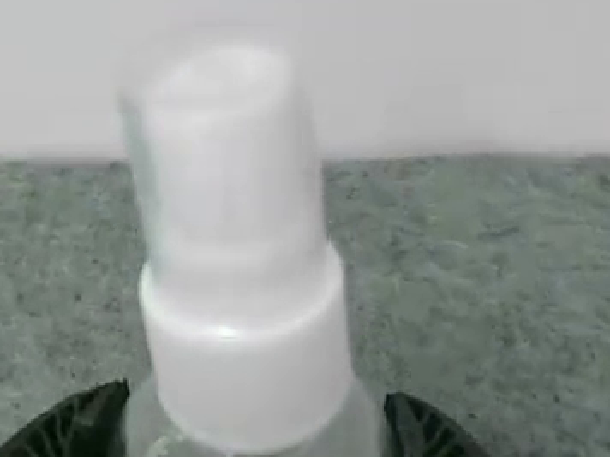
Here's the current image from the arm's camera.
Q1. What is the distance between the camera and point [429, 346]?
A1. 288 millimetres

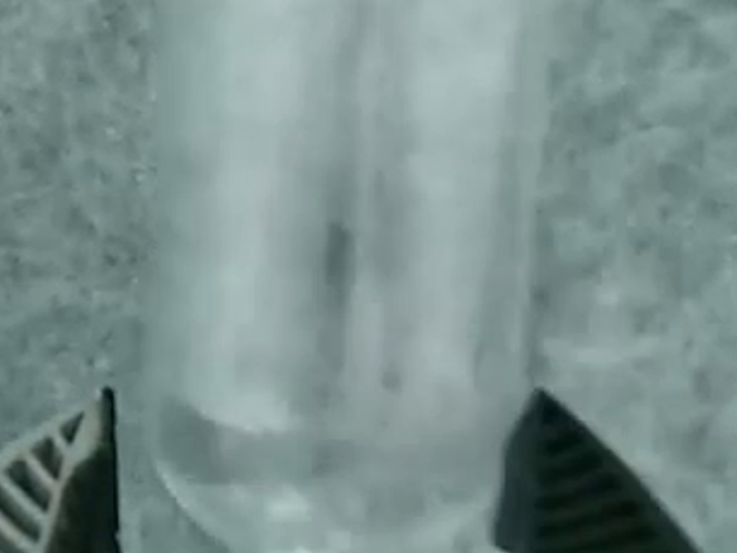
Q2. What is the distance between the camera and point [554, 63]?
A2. 156 millimetres

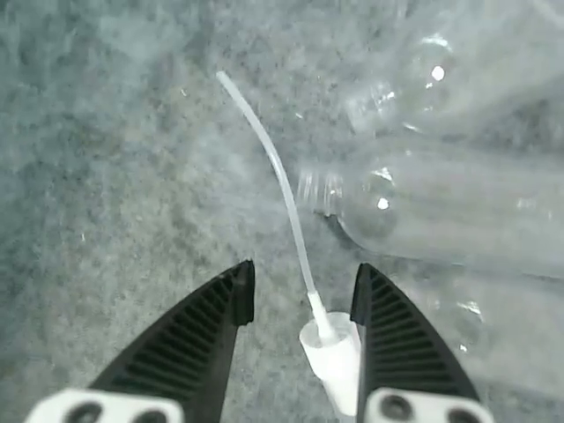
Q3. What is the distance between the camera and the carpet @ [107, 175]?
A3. 164 millimetres

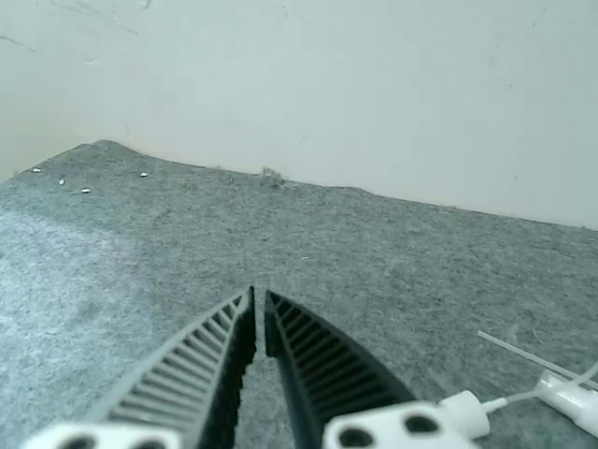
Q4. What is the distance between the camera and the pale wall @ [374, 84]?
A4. 462 millimetres

